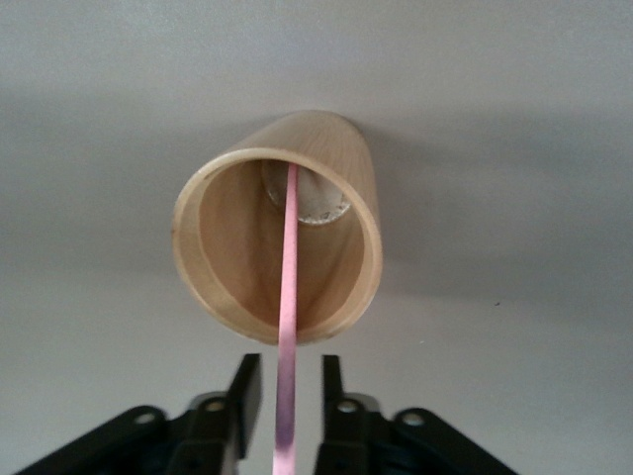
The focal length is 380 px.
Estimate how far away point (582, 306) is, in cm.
27.9
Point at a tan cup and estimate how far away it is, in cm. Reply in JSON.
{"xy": [227, 233], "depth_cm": 18.0}
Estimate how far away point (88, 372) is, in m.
0.360
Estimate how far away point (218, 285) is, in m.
0.162
